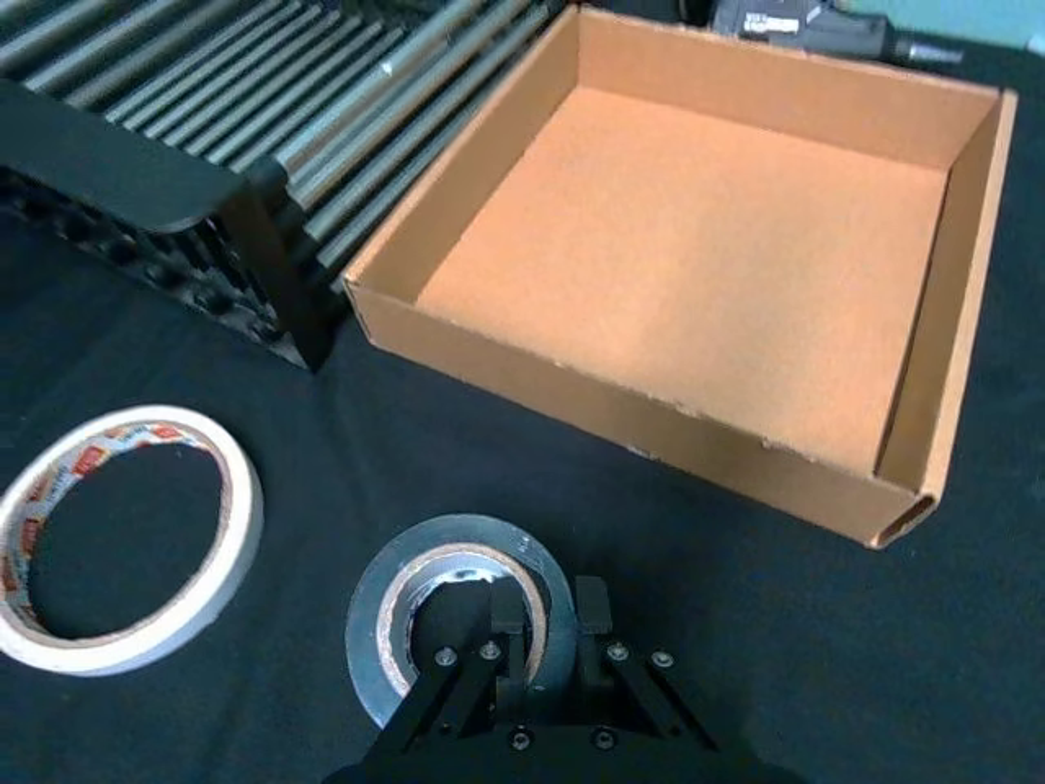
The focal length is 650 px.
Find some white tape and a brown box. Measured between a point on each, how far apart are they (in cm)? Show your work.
White tape: pixel (123, 539), depth: about 22.4 cm
Brown box: pixel (621, 409), depth: about 21.0 cm
Offset in the image plane: about 17.8 cm
Depth offset = 22.4 - 21.0 = 1.4 cm
Total distance = sqrt(offset in the image plane^2 + depth offset^2) = sqrt(17.8^2 + 1.4^2) = 17.9 cm
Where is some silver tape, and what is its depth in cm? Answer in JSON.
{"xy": [426, 564], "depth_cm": 18.7}
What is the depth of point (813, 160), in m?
0.305
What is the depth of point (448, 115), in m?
0.276
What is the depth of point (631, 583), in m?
0.205
